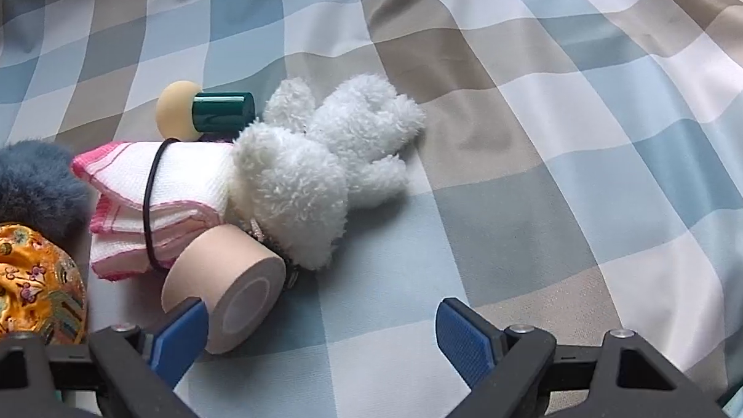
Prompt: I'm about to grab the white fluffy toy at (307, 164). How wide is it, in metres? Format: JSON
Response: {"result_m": 0.069}

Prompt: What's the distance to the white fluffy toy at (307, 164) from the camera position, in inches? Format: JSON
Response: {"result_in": 7.3}

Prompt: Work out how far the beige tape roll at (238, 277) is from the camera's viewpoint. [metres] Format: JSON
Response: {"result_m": 0.163}

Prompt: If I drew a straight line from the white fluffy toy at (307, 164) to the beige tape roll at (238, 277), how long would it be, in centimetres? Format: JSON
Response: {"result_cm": 5.4}

